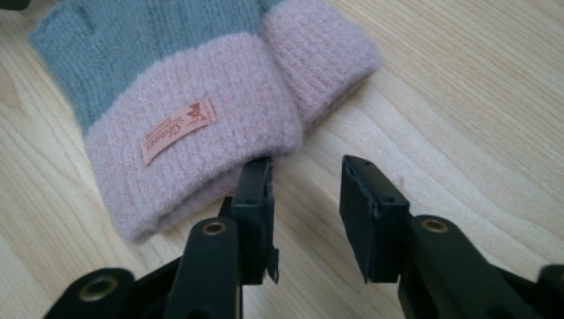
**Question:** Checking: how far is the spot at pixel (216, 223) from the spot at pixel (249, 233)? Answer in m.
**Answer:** Approx. 0.008 m.

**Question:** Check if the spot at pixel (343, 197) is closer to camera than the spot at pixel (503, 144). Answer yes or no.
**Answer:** Yes.

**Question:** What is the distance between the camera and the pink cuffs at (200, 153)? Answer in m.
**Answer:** Approx. 0.104 m.

